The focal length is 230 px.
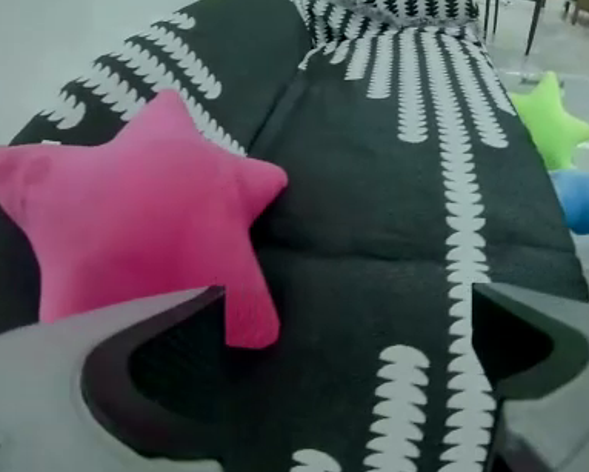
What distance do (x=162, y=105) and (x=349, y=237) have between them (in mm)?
296

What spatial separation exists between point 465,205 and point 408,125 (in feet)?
0.57

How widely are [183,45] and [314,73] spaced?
1.117 ft

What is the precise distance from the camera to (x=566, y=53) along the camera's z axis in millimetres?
570

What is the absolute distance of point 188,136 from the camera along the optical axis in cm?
24.5

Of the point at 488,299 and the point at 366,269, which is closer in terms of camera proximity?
the point at 488,299

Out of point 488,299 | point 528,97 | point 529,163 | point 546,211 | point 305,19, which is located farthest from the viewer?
point 305,19

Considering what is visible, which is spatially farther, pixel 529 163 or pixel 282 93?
pixel 282 93

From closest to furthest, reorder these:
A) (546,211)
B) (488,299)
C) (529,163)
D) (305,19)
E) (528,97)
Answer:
(488,299) < (546,211) < (529,163) < (528,97) < (305,19)

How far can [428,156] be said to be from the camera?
0.924ft

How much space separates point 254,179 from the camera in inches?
11.35

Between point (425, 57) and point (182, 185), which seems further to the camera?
point (425, 57)

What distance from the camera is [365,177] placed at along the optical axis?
12.34 inches

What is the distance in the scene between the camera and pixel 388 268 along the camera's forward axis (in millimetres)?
253

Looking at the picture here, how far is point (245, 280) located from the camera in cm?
25.5

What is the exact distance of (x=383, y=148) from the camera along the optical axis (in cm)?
32.0

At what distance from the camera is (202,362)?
10.2 centimetres

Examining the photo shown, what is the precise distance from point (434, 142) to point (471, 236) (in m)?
0.16

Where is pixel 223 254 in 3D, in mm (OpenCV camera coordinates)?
(-68, 19, 238)

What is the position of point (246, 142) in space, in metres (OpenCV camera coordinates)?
(-0.099, -0.176, 0.441)

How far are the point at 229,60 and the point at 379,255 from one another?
0.46m

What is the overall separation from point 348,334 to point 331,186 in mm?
197

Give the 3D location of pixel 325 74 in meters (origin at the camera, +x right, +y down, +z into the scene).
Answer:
(0.057, -0.402, 0.496)
